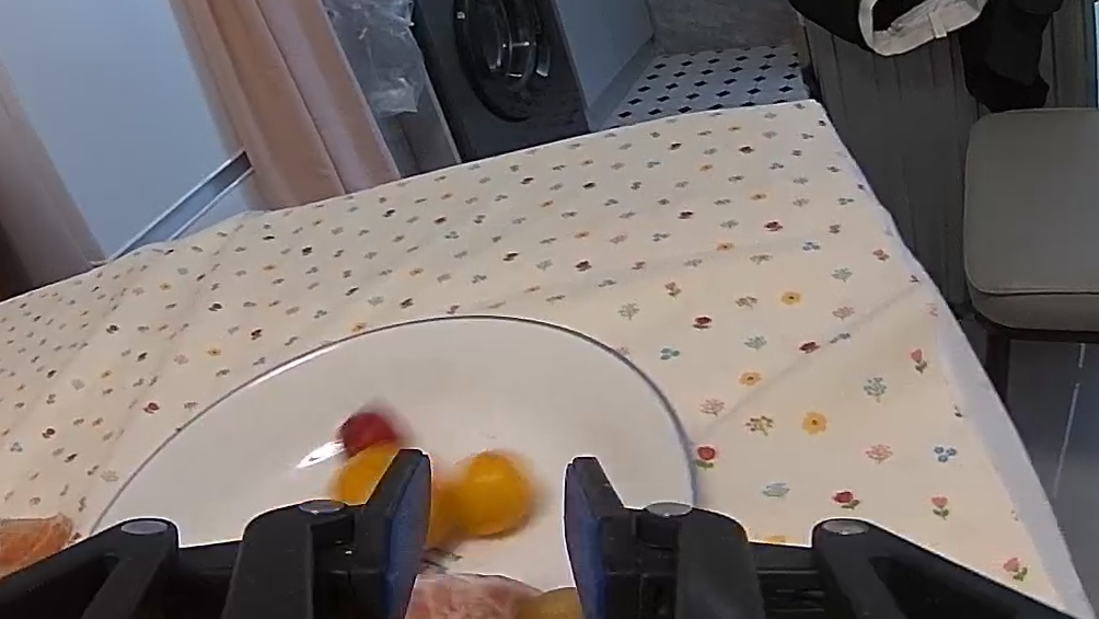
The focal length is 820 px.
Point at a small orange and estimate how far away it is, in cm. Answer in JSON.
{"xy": [492, 490], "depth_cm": 24.4}
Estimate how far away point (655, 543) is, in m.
0.097
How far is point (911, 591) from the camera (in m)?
0.077
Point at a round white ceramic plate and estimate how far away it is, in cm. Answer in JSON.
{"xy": [534, 391], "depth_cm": 27.2}
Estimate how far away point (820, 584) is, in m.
0.082
